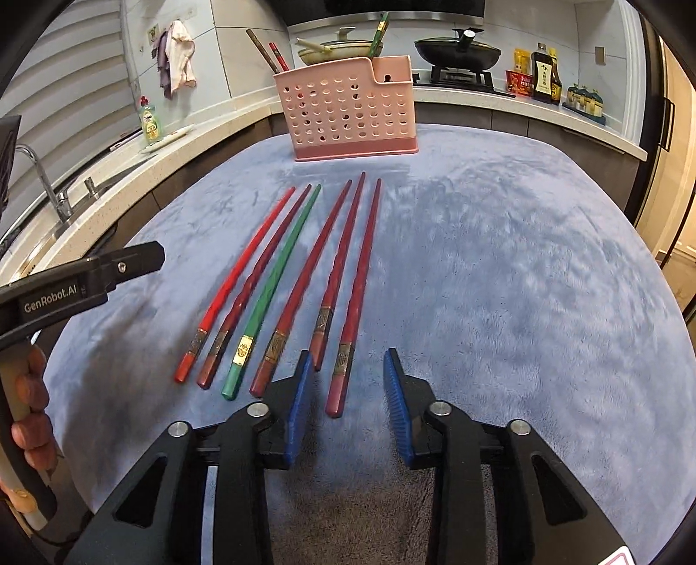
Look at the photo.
How do the surface at (154, 213) and the pink perforated holder seen at (348, 117) compare, which is closer to the camera? The pink perforated holder seen at (348, 117)
Between the surface at (508, 124) and the pink perforated holder seen at (348, 117), how far is it, in mm? 584 mm
The blue cloth seen at (500, 260) and the surface at (376, 315): distance, in mm? 98 mm
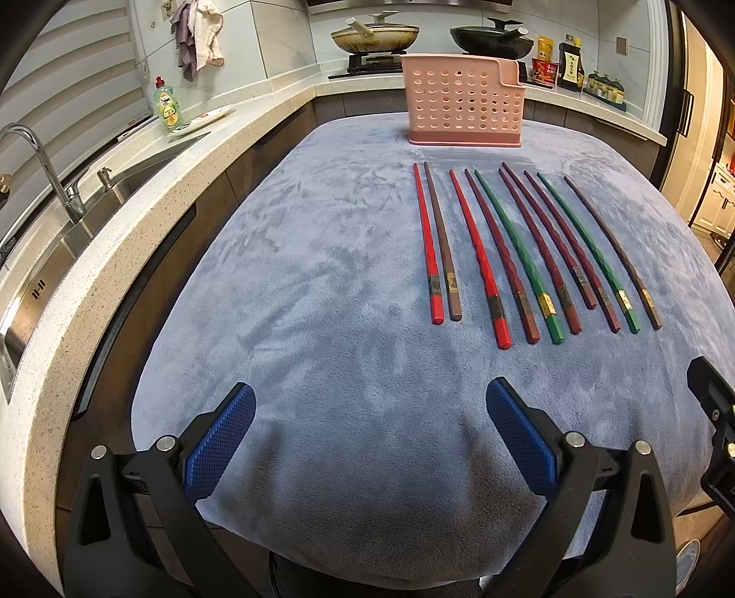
How do the surface at (469, 136) and the blue-clothed bench seen at (321, 285) compare, which is closer to the camera? The blue-clothed bench seen at (321, 285)
Between the blue-clothed bench seen at (321, 285) and the surface at (146, 383), how far is it, in mm? 176 mm
The surface at (469, 136) and the surface at (274, 258): distance, in mm? 337 mm
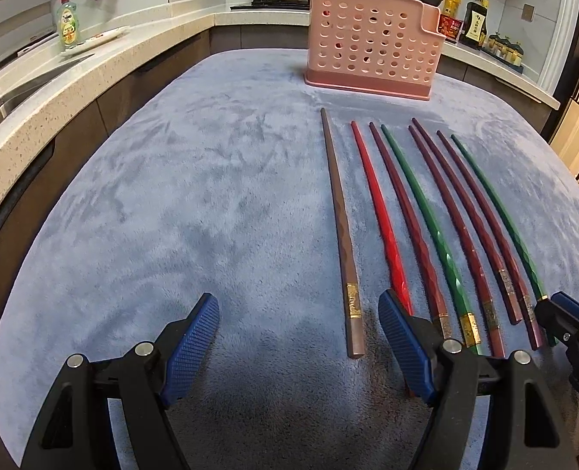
How do the surface at (129, 345) and the pink perforated holder seen at (371, 59) compare, which is closer to the camera? The surface at (129, 345)
Between the surface at (182, 126) and the blue-grey cloth seen at (209, 184), how far is it, in mm? 103 mm
The surface at (190, 144) and the pink perforated holder seen at (371, 59): distance, in mm? 243 mm
